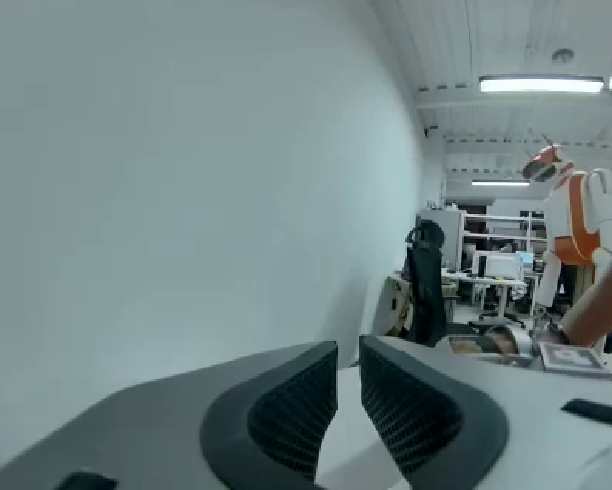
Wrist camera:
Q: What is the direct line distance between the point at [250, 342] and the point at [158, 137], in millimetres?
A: 685 mm
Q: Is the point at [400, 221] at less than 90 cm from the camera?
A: no
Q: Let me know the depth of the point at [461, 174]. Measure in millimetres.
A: 3576 mm
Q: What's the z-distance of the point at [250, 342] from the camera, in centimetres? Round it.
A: 80 cm
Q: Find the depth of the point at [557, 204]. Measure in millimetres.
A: 656 mm
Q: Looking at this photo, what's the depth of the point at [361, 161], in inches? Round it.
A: 52 in
